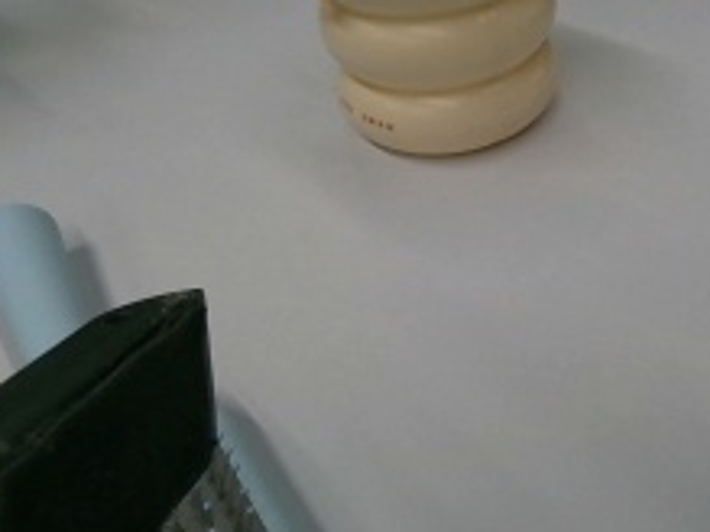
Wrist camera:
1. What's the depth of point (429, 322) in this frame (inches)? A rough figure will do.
10 in
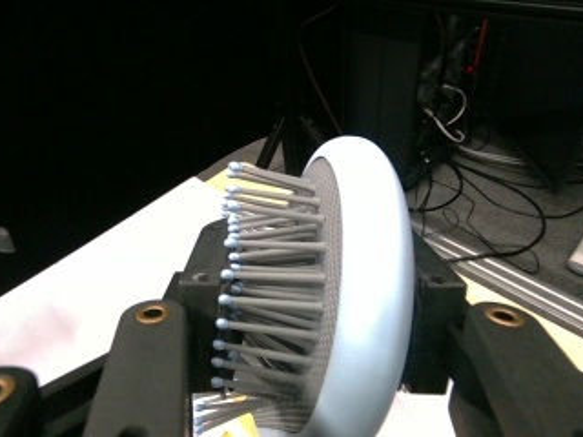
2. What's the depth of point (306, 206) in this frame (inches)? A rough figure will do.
4 in
